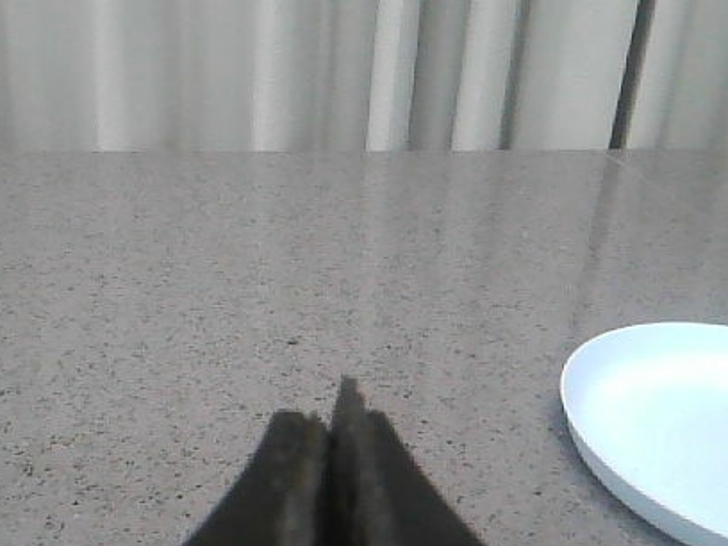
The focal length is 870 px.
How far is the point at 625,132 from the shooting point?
34.65 inches

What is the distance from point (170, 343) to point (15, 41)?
381 mm

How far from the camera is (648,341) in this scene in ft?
1.555

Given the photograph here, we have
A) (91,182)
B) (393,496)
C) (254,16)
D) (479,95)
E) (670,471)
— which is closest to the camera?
(393,496)

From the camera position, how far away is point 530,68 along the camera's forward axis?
33.30 inches

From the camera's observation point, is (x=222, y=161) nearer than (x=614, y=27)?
Yes

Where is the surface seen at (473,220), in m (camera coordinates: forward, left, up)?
(0.660, -0.082, 0.040)

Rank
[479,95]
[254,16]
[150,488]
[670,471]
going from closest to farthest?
[150,488] < [670,471] < [254,16] < [479,95]

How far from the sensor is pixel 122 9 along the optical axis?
707mm

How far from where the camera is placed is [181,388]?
42.7cm

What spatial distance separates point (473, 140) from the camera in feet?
2.739

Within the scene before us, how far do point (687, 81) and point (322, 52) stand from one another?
36.5 centimetres

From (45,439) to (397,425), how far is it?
0.159m

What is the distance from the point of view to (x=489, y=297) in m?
0.543

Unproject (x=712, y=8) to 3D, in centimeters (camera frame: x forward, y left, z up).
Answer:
(84.4, -32.8, 25.0)

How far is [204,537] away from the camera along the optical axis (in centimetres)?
8.4

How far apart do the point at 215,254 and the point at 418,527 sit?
0.501 metres

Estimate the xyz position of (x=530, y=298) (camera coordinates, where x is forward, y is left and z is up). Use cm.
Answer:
(54.5, -10.3, -1.6)

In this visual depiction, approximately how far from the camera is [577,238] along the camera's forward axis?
0.641m

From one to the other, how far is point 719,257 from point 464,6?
325 mm

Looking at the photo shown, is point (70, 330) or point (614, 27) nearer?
point (70, 330)

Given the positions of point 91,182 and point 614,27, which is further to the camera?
point 614,27

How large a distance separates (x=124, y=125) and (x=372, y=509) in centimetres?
70.1
